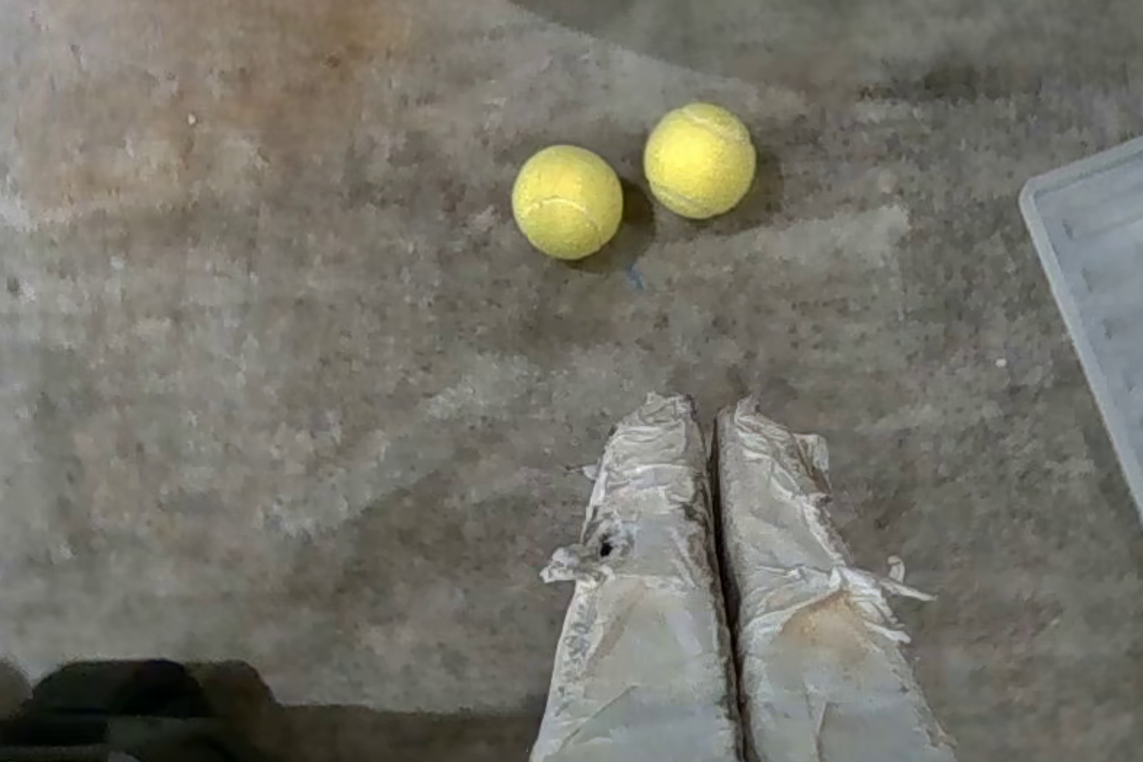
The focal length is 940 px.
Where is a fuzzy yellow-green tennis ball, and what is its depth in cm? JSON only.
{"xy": [701, 154], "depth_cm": 54.5}
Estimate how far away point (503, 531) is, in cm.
60.8
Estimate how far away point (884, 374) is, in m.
0.590
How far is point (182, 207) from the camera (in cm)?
62.7
